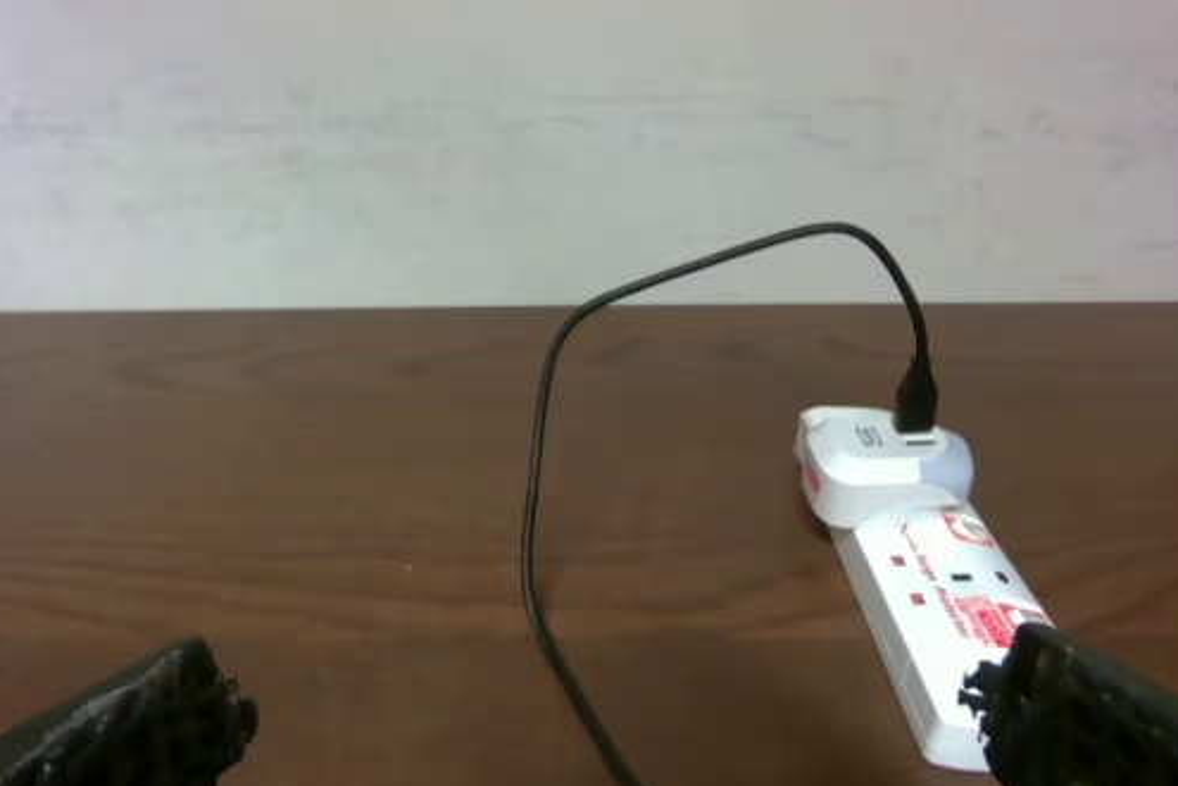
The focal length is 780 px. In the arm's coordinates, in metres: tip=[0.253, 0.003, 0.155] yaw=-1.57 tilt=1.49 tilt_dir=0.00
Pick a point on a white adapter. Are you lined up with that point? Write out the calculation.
White adapter: at (948, 603)
Spot straight below the gripper: below the picture
Error right in the picture: about 0.130 m
Error up in the picture: about 0.159 m
Picture right, in the arm's axes = (cos(yaw), sin(yaw)) = (cos(-1.57), sin(-1.57)) = (0.001, -1.000)
Picture up, in the arm's axes = (-sin(yaw), cos(yaw)) = (1.000, 0.001)
Move = error right * picture right + error up * picture up = 0.130 * (0.001, -1.000) + 0.159 * (1.000, 0.001) = (0.159, -0.130) m
New position = tip + move = (0.253, 0.003) + (0.159, -0.130) = (0.412, -0.127) m
Distance to move = sqrt(0.159^2 + (-0.130)^2) = 0.205 m
Lined up (within 0.02 m)? 0.205 >= 0.02, so no
